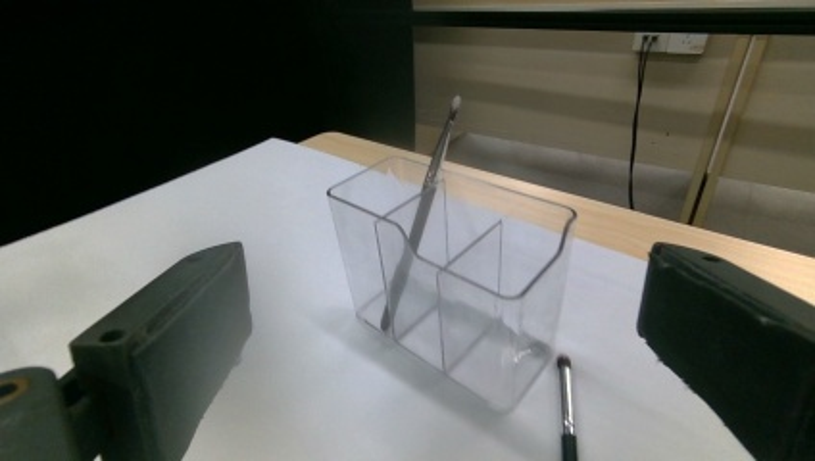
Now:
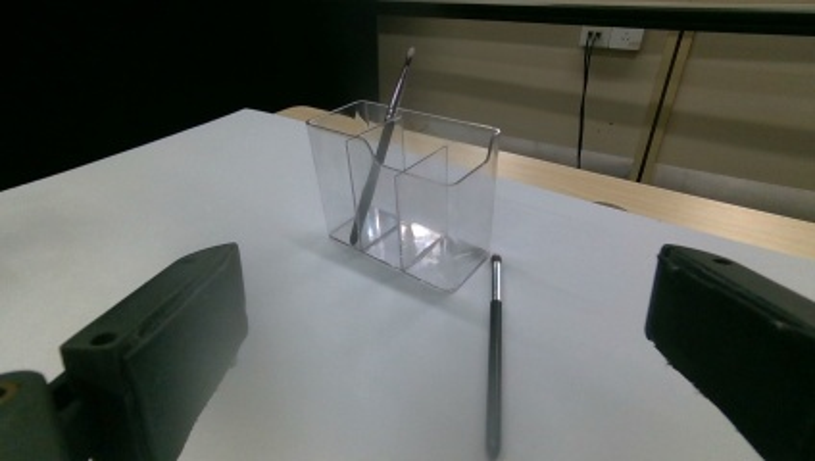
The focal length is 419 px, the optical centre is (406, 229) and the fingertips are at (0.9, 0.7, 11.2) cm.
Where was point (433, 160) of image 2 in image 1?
[485, 247]
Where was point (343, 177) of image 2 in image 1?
[371, 254]
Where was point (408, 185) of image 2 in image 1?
[454, 286]
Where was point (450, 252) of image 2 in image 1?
[505, 350]
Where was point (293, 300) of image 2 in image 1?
[311, 411]
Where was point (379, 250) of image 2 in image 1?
[416, 341]
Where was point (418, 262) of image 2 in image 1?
[463, 361]
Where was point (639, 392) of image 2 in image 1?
out of view
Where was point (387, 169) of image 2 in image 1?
[425, 264]
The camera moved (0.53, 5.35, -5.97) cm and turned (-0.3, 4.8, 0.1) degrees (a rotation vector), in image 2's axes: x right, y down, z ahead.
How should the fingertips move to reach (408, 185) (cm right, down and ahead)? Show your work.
In image 1: (454, 286)
Lens distortion: small
Corrected for the turn = (454, 286) rotated by (0.3, -4.8, -0.1) degrees = (419, 283)
Parallax in y = 283 - 185 = 98 px
Pixels from centre = 283 - 229 = 54 px
Depth = (focal length * move down - pixels from centre * move ahead) / parallax = (419 * 5.35 - 54 * (-5.97)) / 98 = (2241.65 - (-322.38)) / 98 = 2564.03 / 98 = 26.2 cm
Right of the camera = (x - centre x) * depth / focal length = (408 - 406) * 26.2 / 419 = 0.1 cm
Down from the camera = (y - centre y) * depth / focal length = (185 - 229) * 26.2 / 419 = -2.8 cm
From the fingertips = (right, down, depth) - fingertips = (0.1, -2.8, 26.2) - (0.9, 0.7, 11.2) = (-0.8, -3.5, 15.0) cm
If I closed now, would that point be between the fingertips? no
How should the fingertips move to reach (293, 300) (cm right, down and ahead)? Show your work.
In image 1: (311, 411)
Lens distortion: small
Corrected for the turn = (311, 411) rotated by (0.3, -4.8, -0.1) degrees = (274, 413)
Parallax in y = 413 - 300 = 113 px
Pixels from centre = 413 - 229 = 184 px
Depth = (focal length * move down - pixels from centre * move ahead) / parallax = (419 * 5.35 - 184 * (-5.97)) / 113 = (2241.65 - (-1098.48)) / 113 = 3340.13 / 113 = 29.6 cm
Right of the camera = (x - centre x) * depth / focal length = (293 - 406) * 29.6 / 419 = -8.0 cm
Down from the camera = (y - centre y) * depth / focal length = (300 - 229) * 29.6 / 419 = 5.0 cm
From the fingertips = (right, down, depth) - fingertips = (-8.0, 5.0, 29.6) - (0.9, 0.7, 11.2) = (-8.9, 4.3, 18.4) cm
If I closed now, would that point be between the fingertips? no
